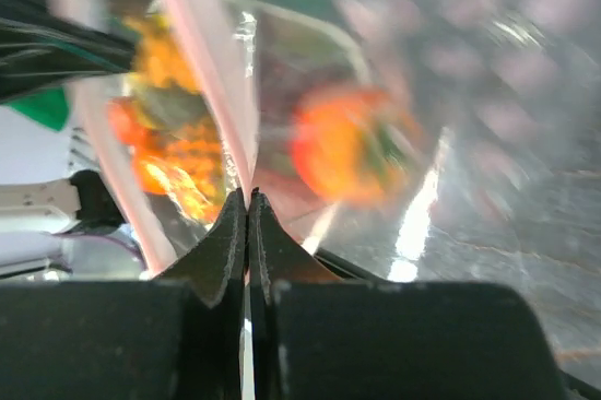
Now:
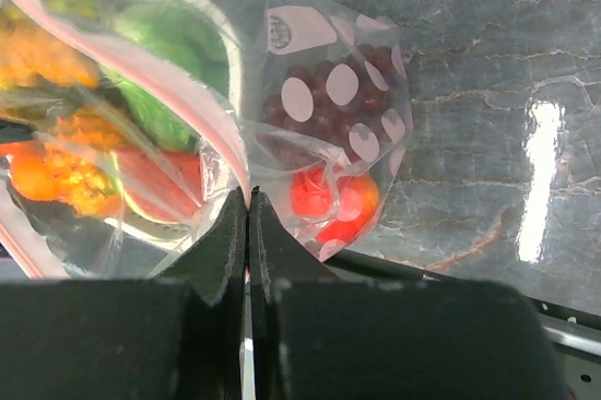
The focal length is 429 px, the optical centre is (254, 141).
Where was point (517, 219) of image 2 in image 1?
out of view
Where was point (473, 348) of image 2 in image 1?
on the gripper
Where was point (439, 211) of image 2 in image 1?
[562, 295]
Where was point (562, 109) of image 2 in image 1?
out of view
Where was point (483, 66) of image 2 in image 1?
out of view
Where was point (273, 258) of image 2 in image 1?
on the gripper
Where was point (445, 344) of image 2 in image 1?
on the gripper
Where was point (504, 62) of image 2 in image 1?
out of view
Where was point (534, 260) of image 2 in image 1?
out of view
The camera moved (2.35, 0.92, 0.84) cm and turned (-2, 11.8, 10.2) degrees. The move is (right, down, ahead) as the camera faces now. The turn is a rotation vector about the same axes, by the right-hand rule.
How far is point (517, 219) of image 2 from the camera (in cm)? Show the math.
In image 1: out of view, so can't triangulate
Estimated depth ≈ 33.3 cm
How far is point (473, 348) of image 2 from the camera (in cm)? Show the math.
In image 1: it moves with the camera, so can't triangulate
Estimated depth ≈ 3.0 cm
